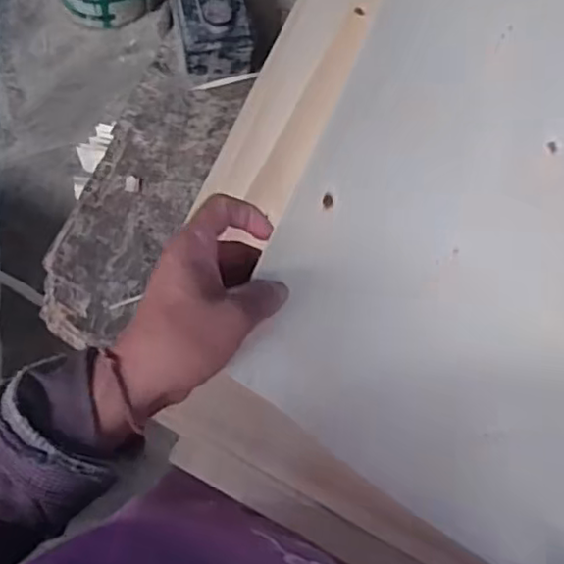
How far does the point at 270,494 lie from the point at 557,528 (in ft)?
0.676

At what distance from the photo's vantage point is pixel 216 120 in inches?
25.67

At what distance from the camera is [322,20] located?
2.019 ft

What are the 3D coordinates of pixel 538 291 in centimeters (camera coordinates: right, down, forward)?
(20.2, 0.2, 55.6)

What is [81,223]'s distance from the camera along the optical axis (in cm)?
59.7

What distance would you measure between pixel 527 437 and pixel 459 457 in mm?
57

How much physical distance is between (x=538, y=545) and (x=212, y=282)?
33.2 centimetres

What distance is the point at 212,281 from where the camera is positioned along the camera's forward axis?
34.6 cm

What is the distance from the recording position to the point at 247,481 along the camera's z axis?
0.541 metres

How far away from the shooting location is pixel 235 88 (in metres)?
0.663

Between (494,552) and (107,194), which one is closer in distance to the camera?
(494,552)

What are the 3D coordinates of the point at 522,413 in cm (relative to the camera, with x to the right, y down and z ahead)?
(17.8, 9.4, 54.2)

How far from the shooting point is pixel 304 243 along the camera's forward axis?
40.7 centimetres

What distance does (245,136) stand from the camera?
23.67 inches

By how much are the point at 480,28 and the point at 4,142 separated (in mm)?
1231

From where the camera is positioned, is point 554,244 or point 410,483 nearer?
point 410,483

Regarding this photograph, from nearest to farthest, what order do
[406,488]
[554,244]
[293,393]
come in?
1. [293,393]
2. [406,488]
3. [554,244]

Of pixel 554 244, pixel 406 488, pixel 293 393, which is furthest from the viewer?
pixel 554 244

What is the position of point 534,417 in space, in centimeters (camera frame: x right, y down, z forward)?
(18.7, 9.7, 54.4)

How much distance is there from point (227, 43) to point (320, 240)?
0.299 m

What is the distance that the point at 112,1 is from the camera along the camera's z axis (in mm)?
1491

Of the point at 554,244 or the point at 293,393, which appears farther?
the point at 554,244

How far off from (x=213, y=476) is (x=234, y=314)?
24.4 centimetres
